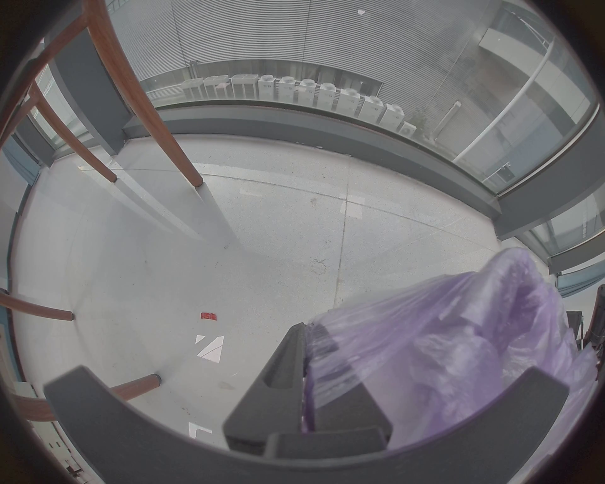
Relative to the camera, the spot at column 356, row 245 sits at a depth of 31.3 centimetres.
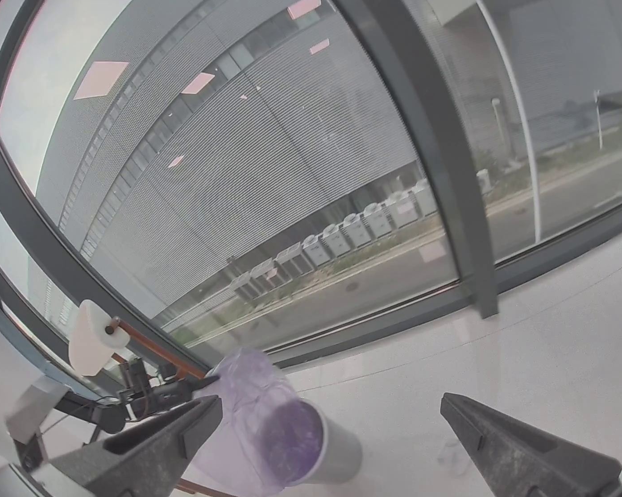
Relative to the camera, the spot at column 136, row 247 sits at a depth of 82.6 centimetres.
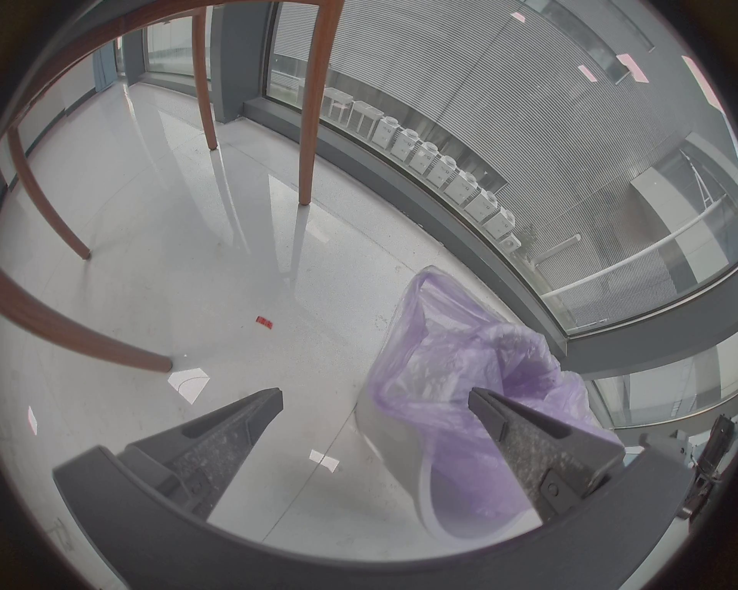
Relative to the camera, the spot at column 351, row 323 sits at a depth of 36.7 centimetres.
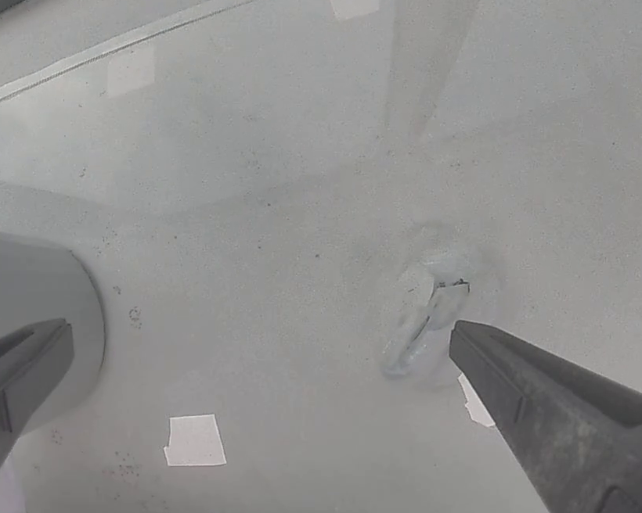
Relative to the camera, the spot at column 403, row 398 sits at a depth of 32.5 centimetres.
